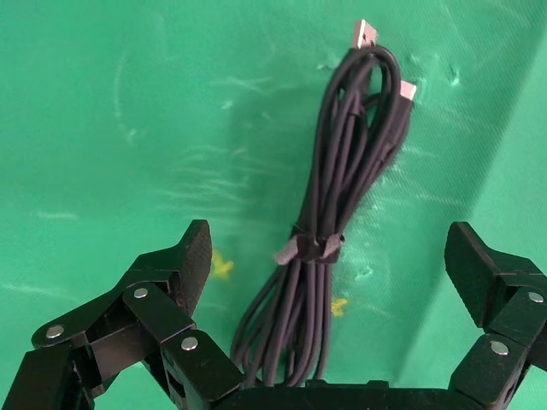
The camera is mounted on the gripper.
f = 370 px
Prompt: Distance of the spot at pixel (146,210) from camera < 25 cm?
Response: yes

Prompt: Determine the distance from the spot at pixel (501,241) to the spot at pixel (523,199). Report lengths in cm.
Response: about 2.5 cm

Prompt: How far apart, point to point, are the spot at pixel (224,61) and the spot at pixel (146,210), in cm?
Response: about 8.4 cm

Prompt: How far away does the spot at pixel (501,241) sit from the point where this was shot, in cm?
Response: about 18.7 cm

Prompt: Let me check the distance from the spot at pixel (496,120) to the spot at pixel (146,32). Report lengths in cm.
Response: about 17.6 cm

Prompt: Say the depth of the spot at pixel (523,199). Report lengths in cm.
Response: about 18.2 cm

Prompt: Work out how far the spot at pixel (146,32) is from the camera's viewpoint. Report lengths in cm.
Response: about 18.1 cm

